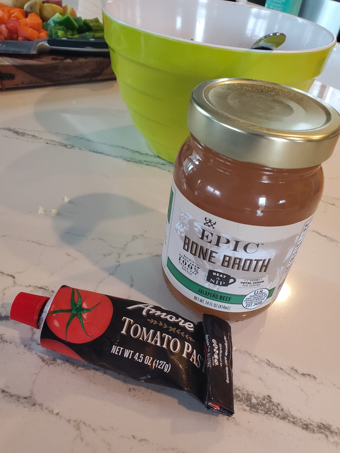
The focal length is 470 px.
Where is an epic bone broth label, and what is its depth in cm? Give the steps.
Pixel: (226, 256)
Edge pixels: (164, 242), (288, 270)
Apparent size = √((288 − 164)² + (270 − 242)²) = 127 px
True size ≈ 7.7 cm
Distance from the camera = focal length × true size ÷ apparent size = 470 × 7.7 ÷ 127 = 28.5 cm
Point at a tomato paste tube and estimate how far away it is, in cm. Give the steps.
Pixel: (136, 342)
Edge pixels: (13, 302), (231, 373)
Apparent size = √((231 − 13)² + (373 − 302)²) = 229 px
True size ≈ 13.6 cm
Distance from the camera = focal length × true size ÷ apparent size = 470 × 13.6 ÷ 229 = 27.9 cm
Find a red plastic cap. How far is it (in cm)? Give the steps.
Pixel: (27, 308)
Edge pixels: (14, 319), (45, 296)
Apparent size = √((45 − 14)² + (319 − 296)²) = 39 px
True size ≈ 2.4 cm
Distance from the camera = focal length × true size ÷ apparent size = 470 × 2.4 ÷ 39 = 28.9 cm
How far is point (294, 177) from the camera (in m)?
0.260
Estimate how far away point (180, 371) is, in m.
0.272
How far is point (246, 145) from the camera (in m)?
0.240
